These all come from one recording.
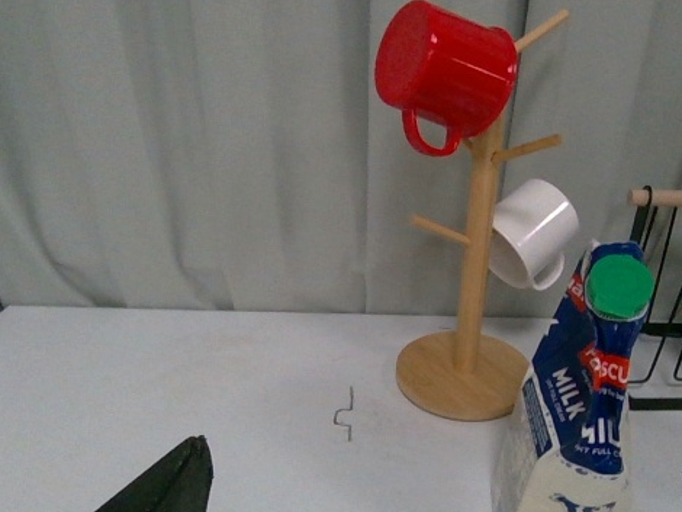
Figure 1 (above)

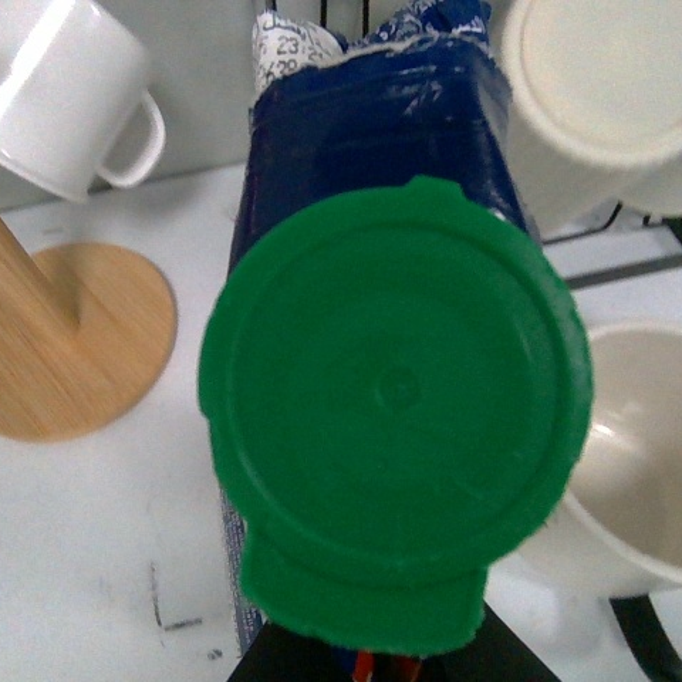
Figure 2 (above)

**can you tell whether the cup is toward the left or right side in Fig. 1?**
right

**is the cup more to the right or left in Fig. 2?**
left

